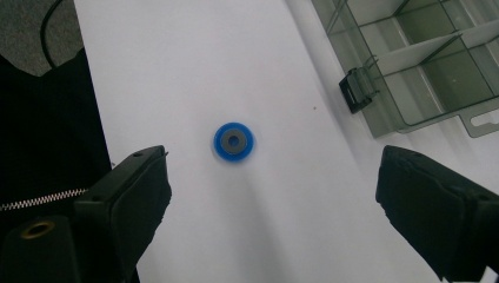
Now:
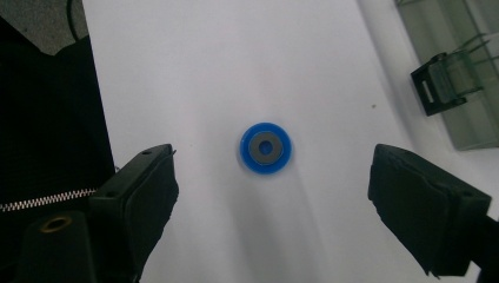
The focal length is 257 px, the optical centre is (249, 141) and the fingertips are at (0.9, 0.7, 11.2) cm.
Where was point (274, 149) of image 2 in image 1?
[240, 142]
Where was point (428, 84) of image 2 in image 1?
[350, 90]
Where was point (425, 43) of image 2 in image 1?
[349, 62]
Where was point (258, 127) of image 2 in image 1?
[227, 126]
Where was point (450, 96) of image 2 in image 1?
[361, 97]
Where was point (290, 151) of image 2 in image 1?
[252, 143]
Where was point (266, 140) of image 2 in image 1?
[234, 135]
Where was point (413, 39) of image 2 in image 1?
[340, 60]
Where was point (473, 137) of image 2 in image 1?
[385, 127]
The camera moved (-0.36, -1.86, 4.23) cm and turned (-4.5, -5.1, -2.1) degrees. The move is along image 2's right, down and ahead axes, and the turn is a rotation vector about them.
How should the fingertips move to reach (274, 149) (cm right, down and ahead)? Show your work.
Same point in image 1: (240, 142)
Lens distortion: small
Without the rotation = (240, 142) rotated by (4.5, 5.1, 2.1) degrees = (263, 122)
Parallax in y = 122 - 149 = -27 px
Pixels from centre = 122 - 141 = -19 px
Depth = (focal length · move down - pixels from centre · move ahead) / parallax = (257 · (-1.86) - (-19) · 4.23) / (-27) = (-478.02 - (-80.37)) / (-27) = -397.65 / (-27) = 14.7 cm
Right of the camera = (x - centre x) · depth / focal length = (274 - 249) · 14.7 / 257 = 1.4 cm
Down from the camera = (y - centre y) · depth / focal length = (149 - 141) · 14.7 / 257 = 0.5 cm
Offset = (right, down, depth) - fingertips = (1.4, 0.5, 14.7) - (0.9, 0.7, 11.2) = (0.5, -0.2, 3.5) cm
Would the fingertips close on that exact spot? no
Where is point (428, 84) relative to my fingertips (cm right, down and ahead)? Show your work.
Same point in image 1: (350, 90)
Lens distortion: small
Without the rotation = (350, 90) rotated by (4.5, 5.1, 2.1) degrees = (382, 70)
Parallax in x = 382 - 428 = -46 px
Pixels from centre = 382 - 249 = 133 px
Depth = (focal length · move right - pixels from centre · move ahead) / parallax = (257 · (-0.36) - 133 · 4.23) / (-46) = (-92.52 - 562.59) / (-46) = -655.11 / (-46) = 14.2 cm
Right of the camera = (x - centre x) · depth / focal length = (428 - 249) · 14.2 / 257 = 9.9 cm
Down from the camera = (y - centre y) · depth / focal length = (84 - 141) · 14.2 / 257 = -3.1 cm
Offset = (right, down, depth) - fingertips = (9.9, -3.1, 14.2) - (0.9, 0.7, 11.2) = (9.0, -3.8, 3.0) cm
Would the fingertips close on that exact spot? no
